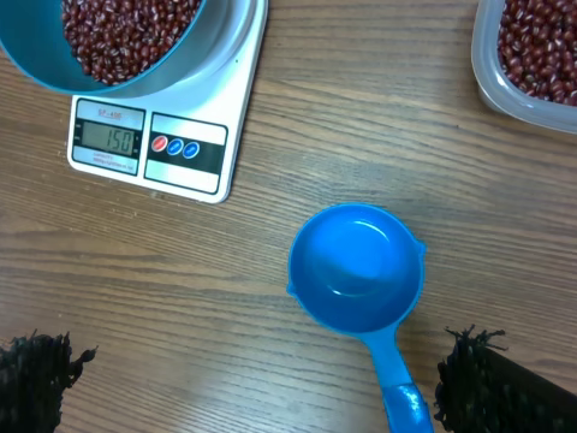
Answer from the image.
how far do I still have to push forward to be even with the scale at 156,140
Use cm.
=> 24.7 cm
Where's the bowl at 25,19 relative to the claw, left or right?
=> left
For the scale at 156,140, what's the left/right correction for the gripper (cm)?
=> left 8.8 cm
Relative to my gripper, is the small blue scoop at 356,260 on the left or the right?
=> right
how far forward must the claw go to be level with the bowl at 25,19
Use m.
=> 0.240 m
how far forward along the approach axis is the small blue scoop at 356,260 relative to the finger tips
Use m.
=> 0.173 m
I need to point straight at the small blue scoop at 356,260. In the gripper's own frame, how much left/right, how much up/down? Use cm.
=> right 6.8 cm, down 7.7 cm
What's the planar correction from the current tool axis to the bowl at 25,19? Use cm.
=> left 17.2 cm, up 8.4 cm
